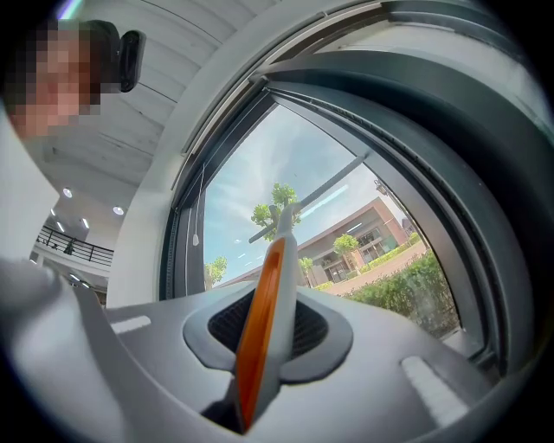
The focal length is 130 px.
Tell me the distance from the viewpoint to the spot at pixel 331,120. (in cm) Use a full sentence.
The range from the camera to the spot at pixel 331,120 is 17.1cm.
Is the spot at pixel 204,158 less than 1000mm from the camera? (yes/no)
yes
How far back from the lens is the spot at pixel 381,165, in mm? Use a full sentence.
The spot at pixel 381,165 is at a depth of 127mm.
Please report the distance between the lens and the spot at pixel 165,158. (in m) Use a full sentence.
The spot at pixel 165,158 appears at a camera distance of 0.865m.
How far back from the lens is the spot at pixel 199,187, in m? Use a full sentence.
The spot at pixel 199,187 has a depth from the camera of 0.623m.
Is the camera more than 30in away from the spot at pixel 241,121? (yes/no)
no
